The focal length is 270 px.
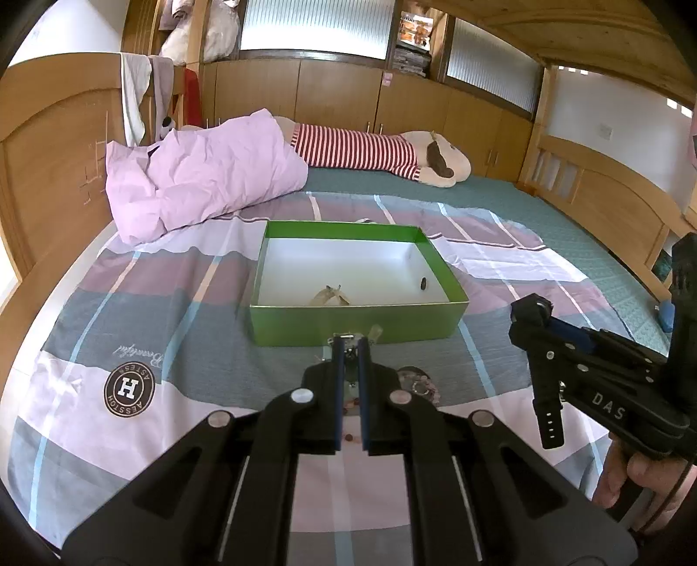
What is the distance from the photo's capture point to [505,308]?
16.23 inches

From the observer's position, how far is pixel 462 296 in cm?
34.2

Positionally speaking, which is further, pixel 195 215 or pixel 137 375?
pixel 195 215

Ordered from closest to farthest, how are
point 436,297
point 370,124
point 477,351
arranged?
point 477,351 → point 436,297 → point 370,124

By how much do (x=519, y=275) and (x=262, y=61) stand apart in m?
1.260

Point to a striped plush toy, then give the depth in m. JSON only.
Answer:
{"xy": [392, 153], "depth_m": 0.998}

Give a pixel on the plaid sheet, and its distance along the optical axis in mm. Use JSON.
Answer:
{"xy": [131, 305], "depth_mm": 318}

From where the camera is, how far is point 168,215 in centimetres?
45.3

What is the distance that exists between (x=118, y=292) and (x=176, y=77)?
0.837 m

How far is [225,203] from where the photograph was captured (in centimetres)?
54.5

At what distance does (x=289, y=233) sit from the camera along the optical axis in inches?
17.57

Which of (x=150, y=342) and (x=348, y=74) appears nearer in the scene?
(x=150, y=342)

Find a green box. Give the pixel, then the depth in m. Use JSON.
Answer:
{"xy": [355, 325], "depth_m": 0.314}

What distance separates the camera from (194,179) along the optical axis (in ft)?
1.669

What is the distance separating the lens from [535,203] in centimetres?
116.7

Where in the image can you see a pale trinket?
(329, 296)

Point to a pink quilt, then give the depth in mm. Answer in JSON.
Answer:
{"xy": [196, 179], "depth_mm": 510}

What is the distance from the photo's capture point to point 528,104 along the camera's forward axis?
114.9 centimetres

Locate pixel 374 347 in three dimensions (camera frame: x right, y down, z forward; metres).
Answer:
(0.034, 0.093, 0.342)

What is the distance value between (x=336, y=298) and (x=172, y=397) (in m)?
0.246

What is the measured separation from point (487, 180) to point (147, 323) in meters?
1.594

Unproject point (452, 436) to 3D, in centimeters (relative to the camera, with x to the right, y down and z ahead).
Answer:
(2.9, 4.5, 6.1)
